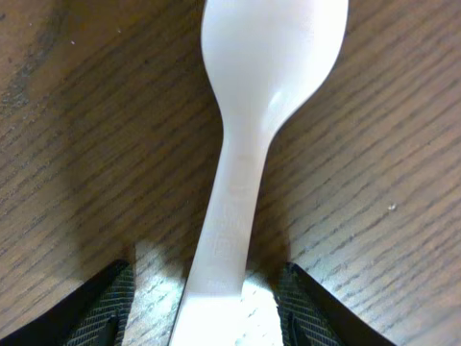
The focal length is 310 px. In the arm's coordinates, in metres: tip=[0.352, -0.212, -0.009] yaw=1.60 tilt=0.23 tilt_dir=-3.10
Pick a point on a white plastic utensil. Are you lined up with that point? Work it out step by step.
White plastic utensil: pixel (271, 39)
Where the gripper would land: (203, 286)
Error right in the image ≈ 0.016 m
Error up in the image ≈ 0.069 m
Image right, in the arm's axes = (cos(yaw), sin(yaw)) = (cos(1.60), sin(1.60)) = (-0.029, 1.000)
Image up, in the arm's axes = (-sin(yaw), cos(yaw)) = (-1.000, -0.029)
Move = error right × image right + error up × image up = 0.016 × (-0.029, 1.000) + 0.069 × (-1.000, -0.029) = (-0.069, 0.014) m
New position = tip + move = (0.352, -0.212) + (-0.069, 0.014) = (0.283, -0.198) m
Length of the move = √((-0.069)² + 0.014²) = 0.070 m
Lined up (within 0.02 m)? 0.070 ≥ 0.02, so no
